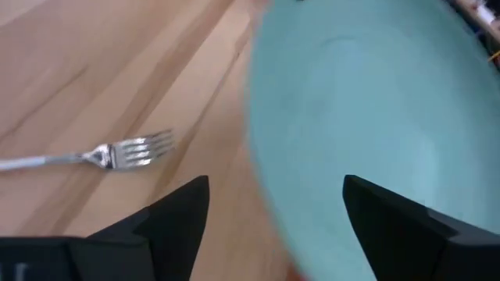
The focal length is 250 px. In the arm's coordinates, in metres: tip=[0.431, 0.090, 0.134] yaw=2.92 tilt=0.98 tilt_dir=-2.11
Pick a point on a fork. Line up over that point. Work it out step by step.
Fork: at (127, 154)
Going straight down, the gripper lands at: (194, 238)
Gap right in the image ≈ -0.069 m
Gap up in the image ≈ 0.062 m
Image right, in the arm's axes = (cos(yaw), sin(yaw)) = (cos(2.92), sin(2.92)) = (-0.976, 0.220)
Image up, in the arm's axes = (-sin(yaw), cos(yaw)) = (-0.220, -0.976)
Move = gap right * image right + gap up * image up = -0.069 * (-0.976, 0.220) + 0.062 * (-0.220, -0.976) = (0.054, -0.076) m
Goal = tip + move = (0.431, 0.090) + (0.054, -0.076) = (0.485, 0.014) m
Distance to move = sqrt(0.054^2 + (-0.076)^2) = 0.093 m
Lined up before moving (within 0.02 m)? 0.093 >= 0.02, so no
